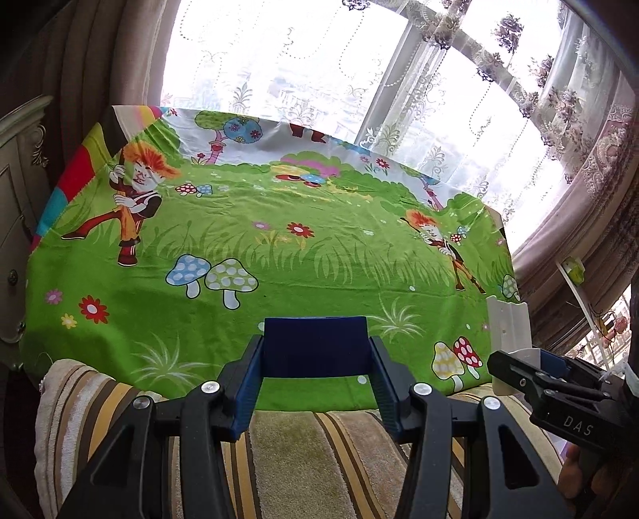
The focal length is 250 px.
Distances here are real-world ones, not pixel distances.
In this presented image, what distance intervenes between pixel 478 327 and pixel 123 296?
0.50 m

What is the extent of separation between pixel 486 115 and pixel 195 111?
0.86 metres

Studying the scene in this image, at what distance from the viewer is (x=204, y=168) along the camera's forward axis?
16.13 inches

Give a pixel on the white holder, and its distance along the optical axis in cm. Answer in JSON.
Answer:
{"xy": [509, 327], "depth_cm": 15.5}

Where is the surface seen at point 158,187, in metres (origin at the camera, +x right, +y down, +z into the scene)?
(-0.261, -0.149, 0.331)

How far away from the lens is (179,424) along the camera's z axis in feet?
0.21

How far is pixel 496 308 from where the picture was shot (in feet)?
0.53

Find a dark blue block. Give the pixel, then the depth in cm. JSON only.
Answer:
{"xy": [315, 345], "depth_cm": 10.7}

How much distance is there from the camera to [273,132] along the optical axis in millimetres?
541

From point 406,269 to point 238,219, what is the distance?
27.1 cm

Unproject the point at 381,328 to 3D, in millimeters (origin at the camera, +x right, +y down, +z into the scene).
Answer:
(80, 63, 283)

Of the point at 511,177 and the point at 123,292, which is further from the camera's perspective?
the point at 511,177

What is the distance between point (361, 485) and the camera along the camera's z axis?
0.10 m

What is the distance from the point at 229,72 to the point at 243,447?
72.4 centimetres

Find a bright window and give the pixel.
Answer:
(319, 68)

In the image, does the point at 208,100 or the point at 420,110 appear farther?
the point at 420,110

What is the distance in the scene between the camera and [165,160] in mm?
368

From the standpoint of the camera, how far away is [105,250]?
210 millimetres

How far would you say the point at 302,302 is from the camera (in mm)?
273

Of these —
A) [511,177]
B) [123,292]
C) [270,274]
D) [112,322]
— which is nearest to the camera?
[112,322]
